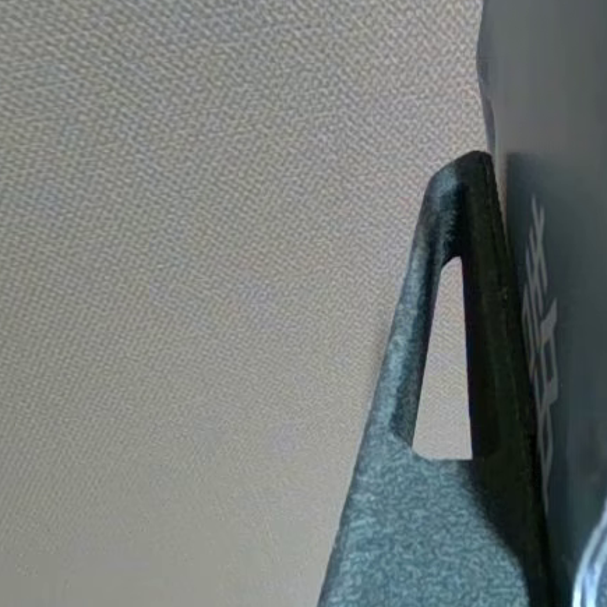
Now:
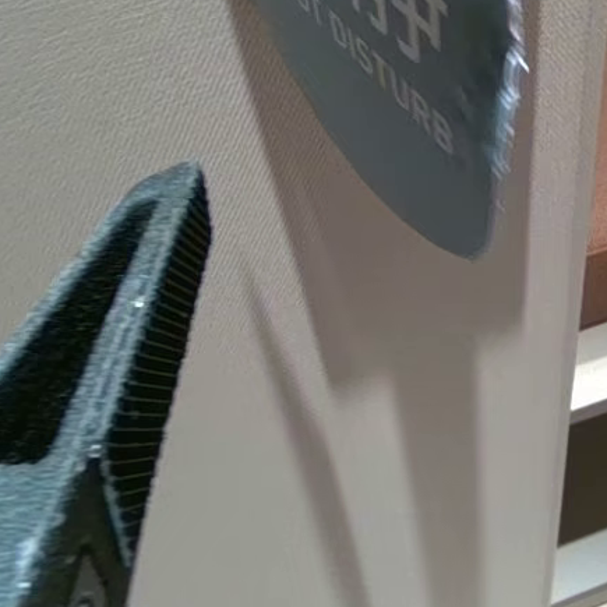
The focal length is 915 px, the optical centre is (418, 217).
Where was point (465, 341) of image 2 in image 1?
out of view
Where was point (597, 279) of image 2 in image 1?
out of view
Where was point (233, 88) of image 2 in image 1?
out of view
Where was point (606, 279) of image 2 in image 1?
out of view
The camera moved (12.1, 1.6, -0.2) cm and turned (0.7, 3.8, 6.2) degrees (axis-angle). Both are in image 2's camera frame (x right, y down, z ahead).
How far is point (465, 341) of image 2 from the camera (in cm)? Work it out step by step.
In image 1: out of view, so can't triangulate
Estimated depth: about 35.3 cm
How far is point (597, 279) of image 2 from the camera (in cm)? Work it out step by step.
In image 1: out of view, so can't triangulate
Estimated depth: about 62.1 cm
